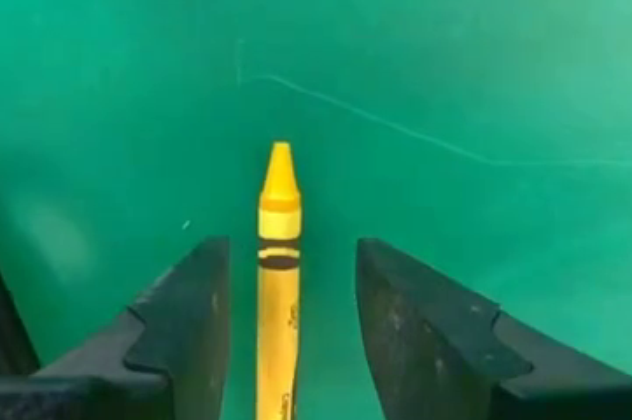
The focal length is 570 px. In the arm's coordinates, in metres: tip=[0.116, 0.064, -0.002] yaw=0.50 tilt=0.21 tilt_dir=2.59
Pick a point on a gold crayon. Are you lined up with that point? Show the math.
Gold crayon: at (277, 282)
Spot straight below the gripper: (295, 257)
Gap right in the image: about -0.003 m
Gap up in the image: about -0.005 m
Image right, in the arm's axes = (cos(yaw), sin(yaw)) = (cos(0.50), sin(0.50)) = (0.878, 0.479)
Image up, in the arm's axes = (-sin(yaw), cos(yaw)) = (-0.479, 0.878)
Move = gap right * image right + gap up * image up = -0.003 * (0.878, 0.479) + (-0.005) * (-0.479, 0.878) = (0.000, -0.006) m
Goal = tip + move = (0.116, 0.064) + (0.000, -0.006) = (0.116, 0.058) m
Length of the move = sqrt(0.000^2 + (-0.006)^2) = 0.006 m
Lined up (within 0.02 m)? 0.006 < 0.02, so yes
